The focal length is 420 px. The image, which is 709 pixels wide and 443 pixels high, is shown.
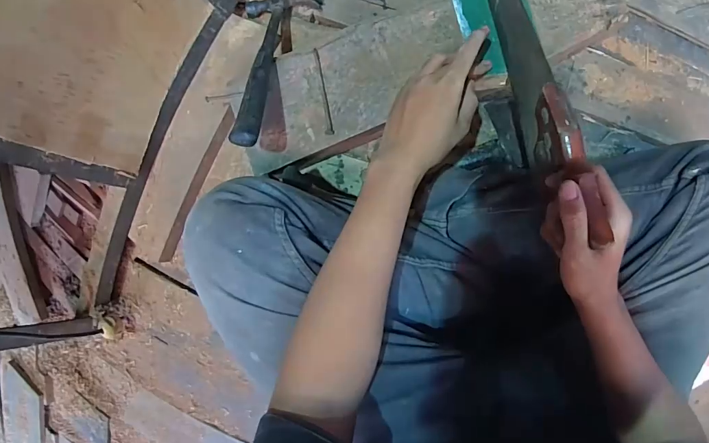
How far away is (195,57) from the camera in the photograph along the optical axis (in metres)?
0.59

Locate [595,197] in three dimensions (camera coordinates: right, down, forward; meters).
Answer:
(0.188, -0.015, 0.294)

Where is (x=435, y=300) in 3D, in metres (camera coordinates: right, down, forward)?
(0.086, 0.088, 0.453)

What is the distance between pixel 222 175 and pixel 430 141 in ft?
1.26

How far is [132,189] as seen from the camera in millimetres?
596

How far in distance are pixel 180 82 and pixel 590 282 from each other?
1.975 feet

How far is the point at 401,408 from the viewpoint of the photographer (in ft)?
1.24

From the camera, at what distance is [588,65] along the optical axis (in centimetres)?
53.2

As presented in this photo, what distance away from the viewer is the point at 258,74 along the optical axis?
48.9cm

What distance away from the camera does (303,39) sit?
24.00 inches

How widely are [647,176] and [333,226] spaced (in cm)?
32.7

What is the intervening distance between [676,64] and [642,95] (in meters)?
0.10

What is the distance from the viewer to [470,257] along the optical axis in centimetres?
47.7

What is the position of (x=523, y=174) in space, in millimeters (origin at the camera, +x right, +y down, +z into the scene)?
(205, -55, 483)

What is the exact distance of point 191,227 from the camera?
392 mm

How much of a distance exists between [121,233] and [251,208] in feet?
1.22

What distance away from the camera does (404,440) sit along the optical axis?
1.238 ft

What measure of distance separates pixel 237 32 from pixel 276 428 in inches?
21.52
